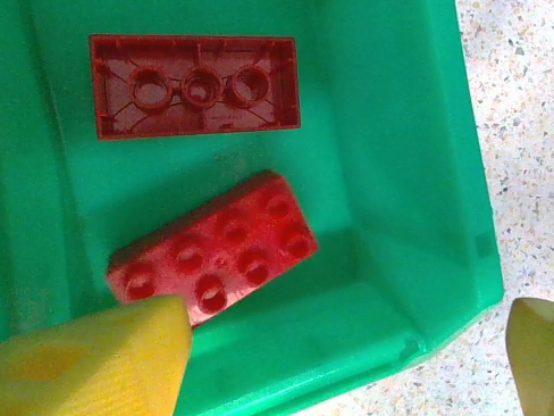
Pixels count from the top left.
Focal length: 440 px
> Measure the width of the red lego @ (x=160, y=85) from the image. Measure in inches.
Approx. 1.2 in.
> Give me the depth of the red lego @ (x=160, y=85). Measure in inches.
Approx. 5.6 in.
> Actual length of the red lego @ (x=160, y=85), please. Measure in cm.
Approx. 6.2 cm.
